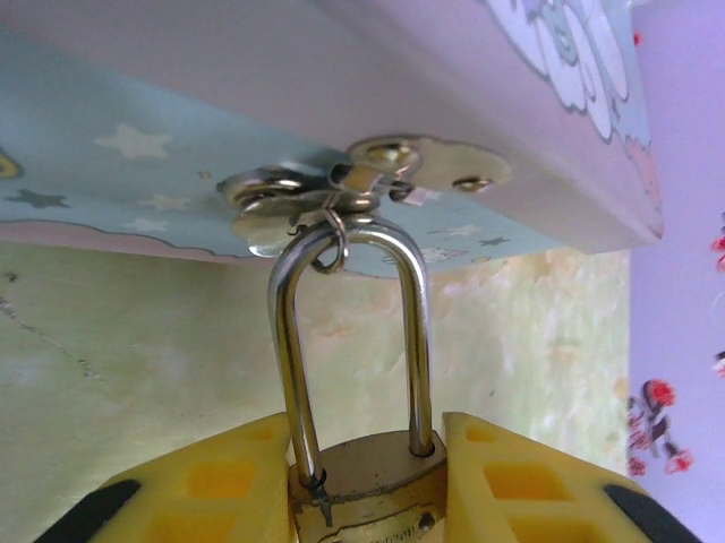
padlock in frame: Y.
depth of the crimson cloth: Crimson cloth not found.
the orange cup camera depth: No orange cup in this image.
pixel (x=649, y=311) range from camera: 54.2cm.
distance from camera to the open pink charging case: Can't see any open pink charging case.
